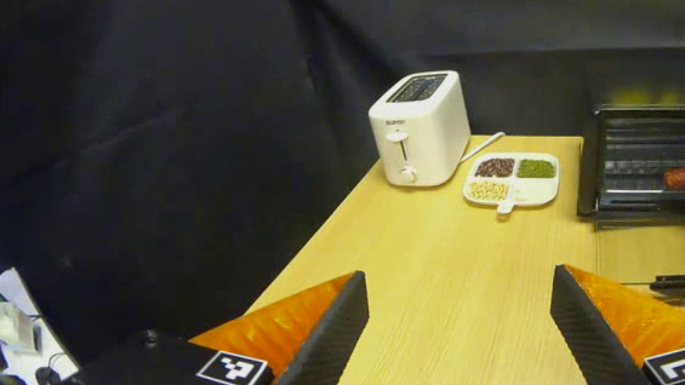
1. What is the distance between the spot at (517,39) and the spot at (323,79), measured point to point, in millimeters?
Just about 435 millimeters.
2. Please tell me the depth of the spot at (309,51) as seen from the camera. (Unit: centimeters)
I'd estimate 80.0 centimeters.
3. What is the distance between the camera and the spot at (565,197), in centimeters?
Estimated at 49.5 centimeters.
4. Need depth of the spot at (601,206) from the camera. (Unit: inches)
Roughly 16.5 inches.
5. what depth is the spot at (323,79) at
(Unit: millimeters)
Depth: 841 millimeters.
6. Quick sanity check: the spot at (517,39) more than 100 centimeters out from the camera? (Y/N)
N
